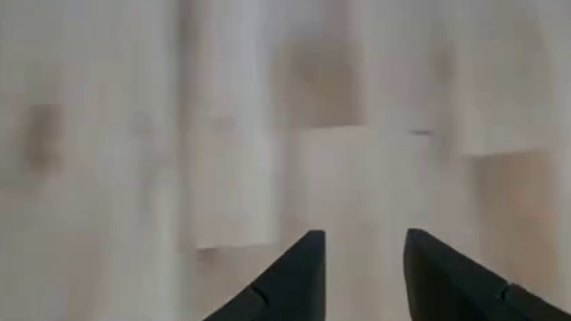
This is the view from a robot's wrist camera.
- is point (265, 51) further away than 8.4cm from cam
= Yes
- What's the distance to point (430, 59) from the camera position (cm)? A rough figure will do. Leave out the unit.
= 19
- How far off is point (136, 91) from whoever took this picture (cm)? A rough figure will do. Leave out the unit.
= 21
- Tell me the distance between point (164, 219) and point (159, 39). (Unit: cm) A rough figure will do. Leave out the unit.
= 8
